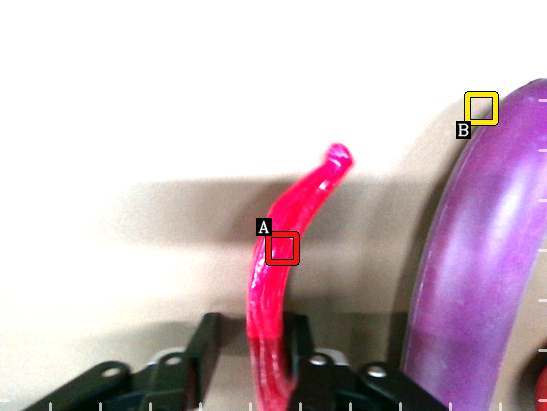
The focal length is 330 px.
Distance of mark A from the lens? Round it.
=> The camera is 13 centimetres from mark A.
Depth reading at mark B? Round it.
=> I'd estimate 14 centimetres.
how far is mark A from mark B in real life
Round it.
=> 11 centimetres or so.
